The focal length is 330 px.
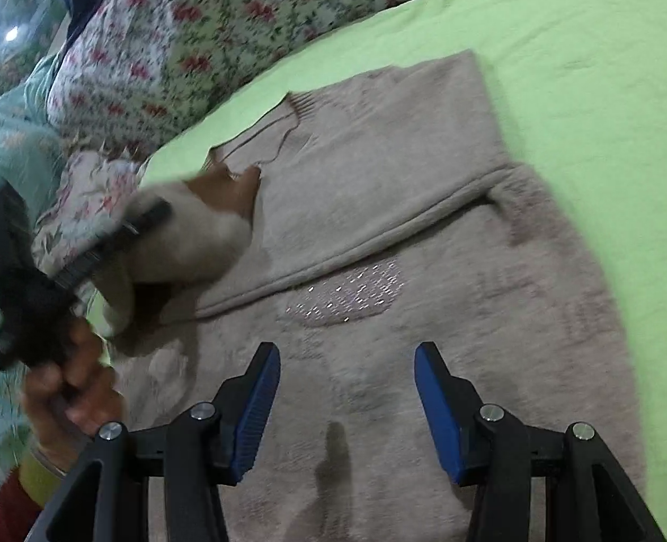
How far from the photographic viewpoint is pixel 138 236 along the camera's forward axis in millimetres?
204

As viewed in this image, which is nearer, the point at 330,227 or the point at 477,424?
the point at 477,424

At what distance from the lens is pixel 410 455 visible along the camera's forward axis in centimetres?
12.7

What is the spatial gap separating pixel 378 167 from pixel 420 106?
0.070 m

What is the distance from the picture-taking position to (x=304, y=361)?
0.193 metres

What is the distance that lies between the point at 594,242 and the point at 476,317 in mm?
73

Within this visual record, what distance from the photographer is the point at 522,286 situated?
128 millimetres

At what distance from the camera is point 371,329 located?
0.178 meters

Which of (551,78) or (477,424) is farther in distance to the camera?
(551,78)

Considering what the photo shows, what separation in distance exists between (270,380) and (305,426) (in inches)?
2.94

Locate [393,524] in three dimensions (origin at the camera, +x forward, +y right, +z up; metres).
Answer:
(0.111, 0.025, -0.112)

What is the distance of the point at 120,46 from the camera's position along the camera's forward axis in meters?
0.378

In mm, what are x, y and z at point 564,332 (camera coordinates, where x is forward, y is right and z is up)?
(105, 92, -25)

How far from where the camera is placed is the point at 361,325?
18.4 cm

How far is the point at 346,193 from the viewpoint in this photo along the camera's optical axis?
0.239 m

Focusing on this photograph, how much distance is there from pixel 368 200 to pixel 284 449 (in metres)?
0.171

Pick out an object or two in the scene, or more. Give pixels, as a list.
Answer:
- green sheet (640, 102)

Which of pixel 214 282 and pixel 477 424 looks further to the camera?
pixel 214 282
